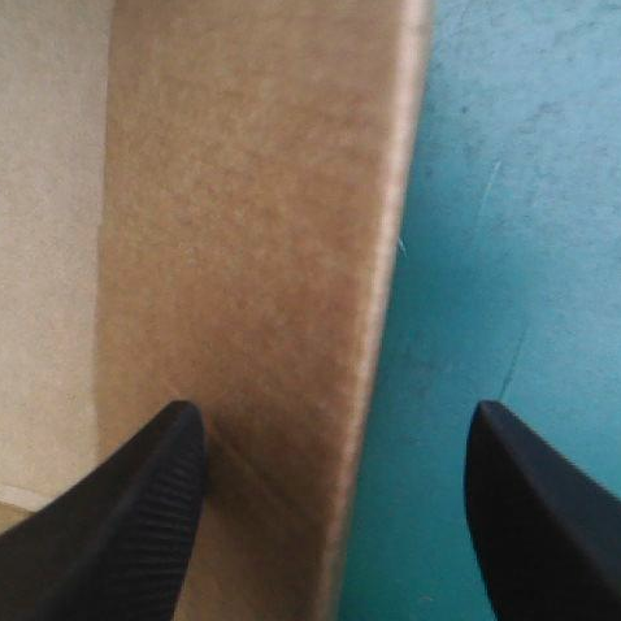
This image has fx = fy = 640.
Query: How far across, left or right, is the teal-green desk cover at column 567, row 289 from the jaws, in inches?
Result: Right by 2.7 in.
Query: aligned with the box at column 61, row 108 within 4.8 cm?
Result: No.
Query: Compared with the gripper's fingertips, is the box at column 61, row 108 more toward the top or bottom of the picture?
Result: Top.
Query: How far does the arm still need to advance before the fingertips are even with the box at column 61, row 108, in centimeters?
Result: About 10.7 cm.
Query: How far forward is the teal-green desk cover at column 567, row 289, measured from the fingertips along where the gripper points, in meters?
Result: About 0.074 m.
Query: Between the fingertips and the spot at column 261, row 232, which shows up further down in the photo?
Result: The fingertips.
